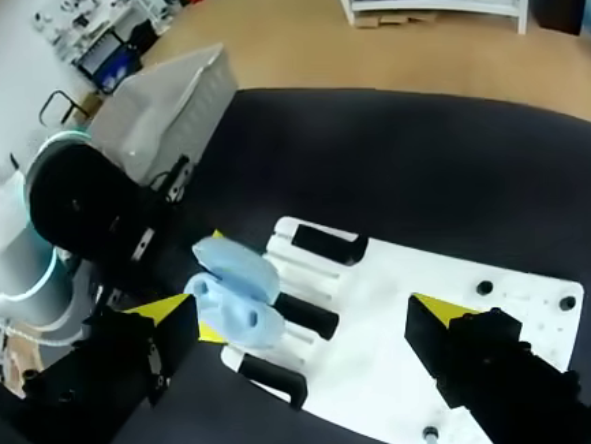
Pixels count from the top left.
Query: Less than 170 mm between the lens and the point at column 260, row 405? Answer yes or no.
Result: No.
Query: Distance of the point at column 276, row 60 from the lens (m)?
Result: Around 1.705 m.
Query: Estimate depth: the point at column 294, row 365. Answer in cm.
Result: Around 22.6 cm.
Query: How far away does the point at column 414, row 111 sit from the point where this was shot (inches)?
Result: Around 11.0 in.
